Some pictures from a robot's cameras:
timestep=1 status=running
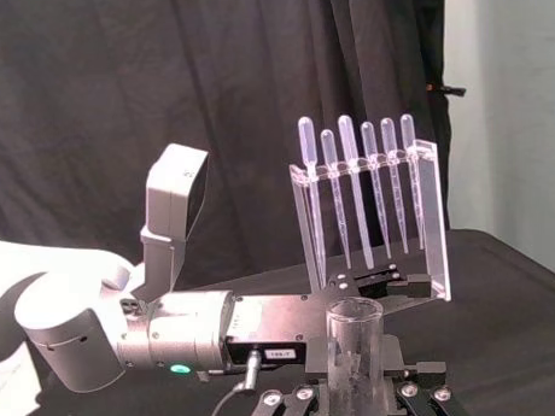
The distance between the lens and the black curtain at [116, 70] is 115.7 centimetres.
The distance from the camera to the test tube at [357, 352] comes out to 14.7 centimetres.
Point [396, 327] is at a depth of 53.7 centimetres.
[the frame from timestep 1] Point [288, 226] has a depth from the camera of 124.7 centimetres.
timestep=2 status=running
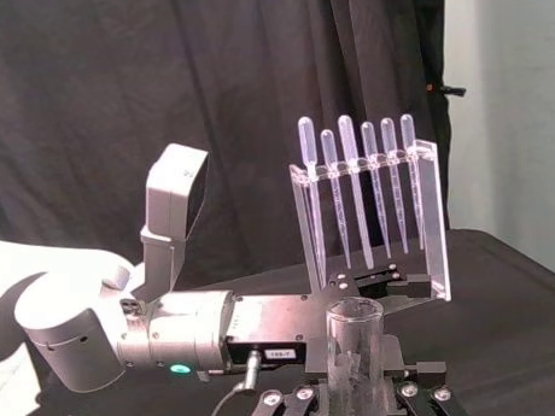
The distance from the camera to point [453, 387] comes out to 42.9 centimetres.
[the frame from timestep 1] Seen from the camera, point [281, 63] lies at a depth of 108.1 centimetres.
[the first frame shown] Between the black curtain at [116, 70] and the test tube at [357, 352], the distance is 115.4 centimetres.
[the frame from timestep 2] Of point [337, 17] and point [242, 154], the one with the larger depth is point [242, 154].
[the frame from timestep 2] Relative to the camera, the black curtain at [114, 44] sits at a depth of 113.9 centimetres.
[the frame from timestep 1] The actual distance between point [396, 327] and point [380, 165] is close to 18.5 centimetres.
